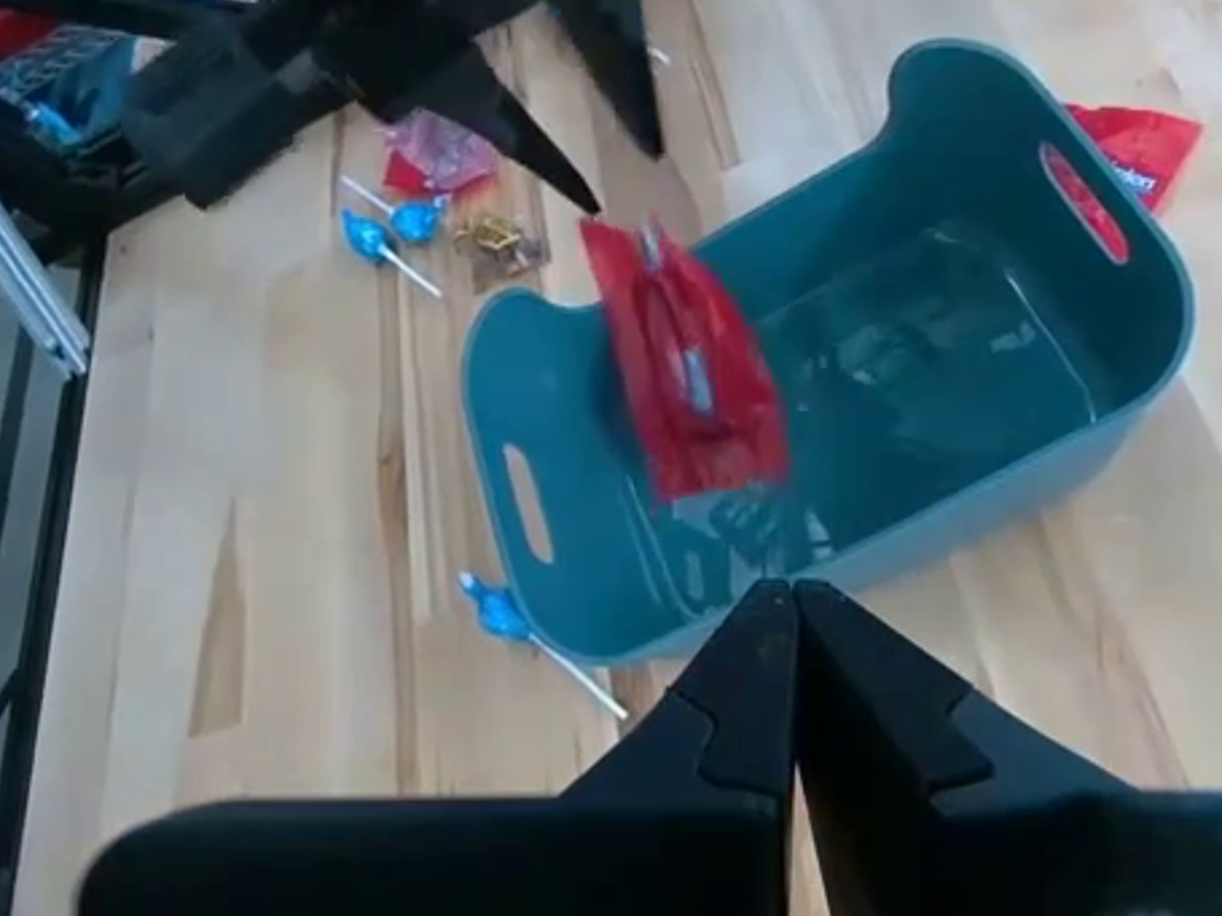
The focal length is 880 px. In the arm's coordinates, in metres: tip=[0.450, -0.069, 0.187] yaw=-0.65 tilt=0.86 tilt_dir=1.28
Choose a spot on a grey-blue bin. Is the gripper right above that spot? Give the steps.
Grey-blue bin: pixel (919, 385)
Where the gripper would land: (980, 763)
Gap right in the picture ≈ -0.006 m
Gap up in the picture ≈ 0.130 m
Picture right, in the arm's axes = (cos(yaw), sin(yaw)) = (cos(-0.65), sin(-0.65)) = (0.796, -0.605)
Picture up, in the arm's axes = (-sin(yaw), cos(yaw)) = (0.605, 0.796)
Move = gap right · picture right + gap up · picture up = -0.006 · (0.796, -0.605) + 0.130 · (0.605, 0.796) = (0.074, 0.107) m
Target = tip + move = (0.450, -0.069) + (0.074, 0.107) = (0.524, 0.038) m
Distance to move = √(0.074² + 0.107²) = 0.130 m
Lined up (within 0.02 m)? 0.130 ≥ 0.02, so no
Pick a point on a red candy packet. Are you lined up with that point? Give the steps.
Red candy packet: pixel (680, 358)
Where the gripper would land: (980, 763)
Gap right in the picture ≈ -0.083 m
Gap up in the picture ≈ 0.136 m
Picture right, in the arm's axes = (cos(yaw), sin(yaw)) = (cos(-0.65), sin(-0.65)) = (0.796, -0.605)
Picture up, in the arm's axes = (-sin(yaw), cos(yaw)) = (0.605, 0.796)
Move = gap right · picture right + gap up · picture up = -0.083 · (0.796, -0.605) + 0.136 · (0.605, 0.796) = (0.016, 0.158) m
Target = tip + move = (0.450, -0.069) + (0.016, 0.158) = (0.466, 0.089) m
Distance to move = √(0.016² + 0.158²) = 0.159 m
Lined up (within 0.02 m)? 0.159 ≥ 0.02, so no
